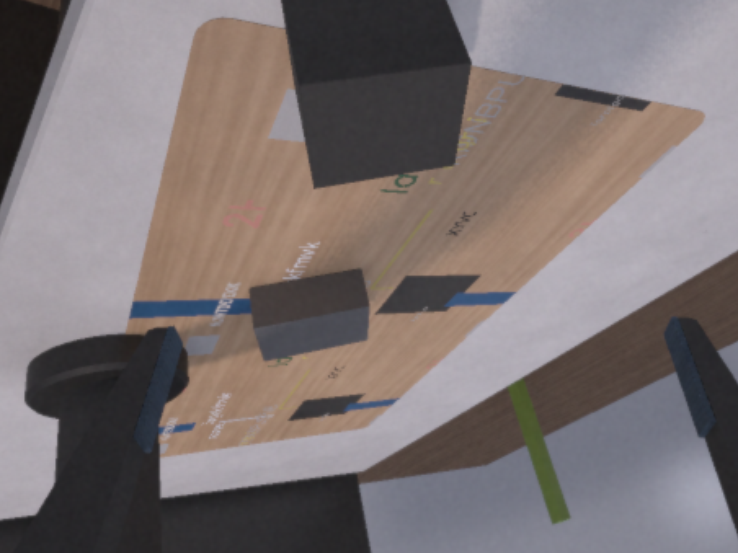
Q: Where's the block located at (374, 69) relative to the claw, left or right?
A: Left
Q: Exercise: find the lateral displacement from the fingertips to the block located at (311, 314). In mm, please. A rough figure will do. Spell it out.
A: Sixty-six millimetres left
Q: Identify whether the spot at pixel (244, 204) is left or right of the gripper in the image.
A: Left
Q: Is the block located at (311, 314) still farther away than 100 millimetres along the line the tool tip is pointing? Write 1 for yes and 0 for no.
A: 1
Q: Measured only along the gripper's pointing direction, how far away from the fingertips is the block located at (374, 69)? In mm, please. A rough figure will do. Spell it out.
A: Eighty-three millimetres
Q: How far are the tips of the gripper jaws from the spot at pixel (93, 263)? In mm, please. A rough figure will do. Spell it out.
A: Two hundred forty-three millimetres
